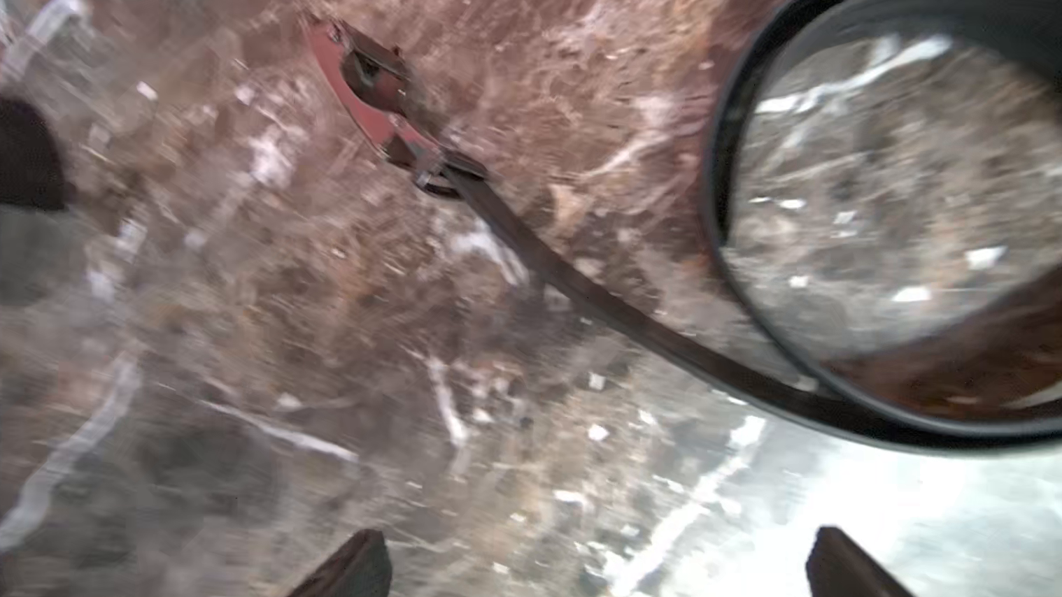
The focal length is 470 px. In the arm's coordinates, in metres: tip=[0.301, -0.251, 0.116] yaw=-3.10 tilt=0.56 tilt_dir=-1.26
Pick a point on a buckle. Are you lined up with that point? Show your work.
Buckle: pixel (370, 77)
Where the gripper would land: (637, 433)
Gap right in the picture ≈ -0.120 m
Gap up in the picture ≈ 0.150 m
Picture right, in the arm's axes = (cos(yaw), sin(yaw)) = (cos(-3.10), sin(-3.10)) = (-0.999, -0.042)
Picture up, in the arm's axes = (-sin(yaw), cos(yaw)) = (0.042, -0.999)
Move = gap right · picture right + gap up · picture up = -0.120 · (-0.999, -0.042) + 0.150 · (0.042, -0.999) = (0.126, -0.145) m
Goal = tip + move = (0.301, -0.251) + (0.126, -0.145) = (0.427, -0.396) m
Distance to move = √(0.126² + (-0.145)²) = 0.192 m
Lined up (within 0.02 m)? 0.192 ≥ 0.02, so no
